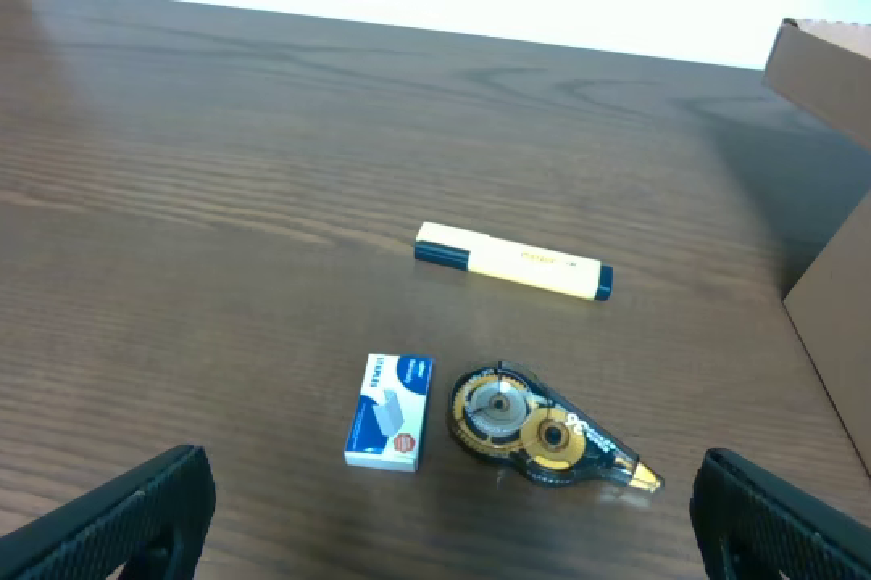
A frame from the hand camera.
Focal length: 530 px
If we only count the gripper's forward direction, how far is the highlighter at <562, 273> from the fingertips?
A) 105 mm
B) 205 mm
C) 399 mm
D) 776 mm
B
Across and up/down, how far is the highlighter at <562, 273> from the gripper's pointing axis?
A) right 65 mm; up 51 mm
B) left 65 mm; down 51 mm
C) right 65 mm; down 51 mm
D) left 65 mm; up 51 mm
C
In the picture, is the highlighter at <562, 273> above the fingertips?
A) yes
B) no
A
